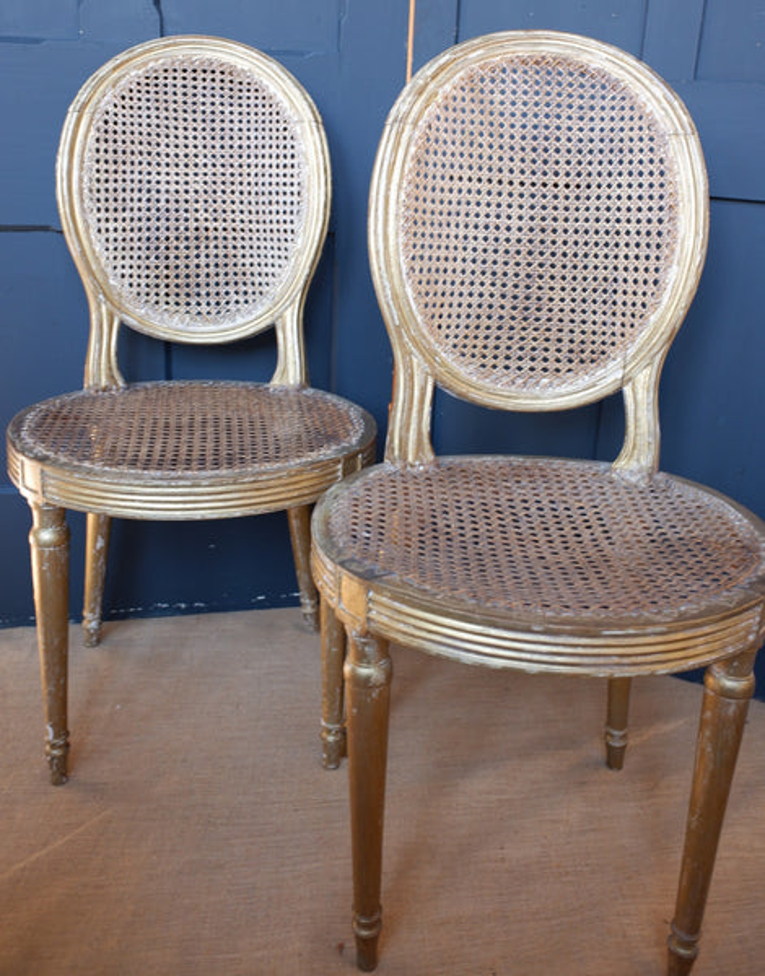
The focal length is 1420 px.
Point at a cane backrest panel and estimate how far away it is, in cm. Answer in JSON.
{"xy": [536, 218], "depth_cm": 168.4}
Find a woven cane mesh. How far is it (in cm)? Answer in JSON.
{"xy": [189, 428], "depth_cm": 174.2}
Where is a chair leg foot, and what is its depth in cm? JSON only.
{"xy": [368, 781], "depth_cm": 146.1}
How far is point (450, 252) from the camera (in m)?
1.671
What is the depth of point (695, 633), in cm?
135.4
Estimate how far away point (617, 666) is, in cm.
134.4
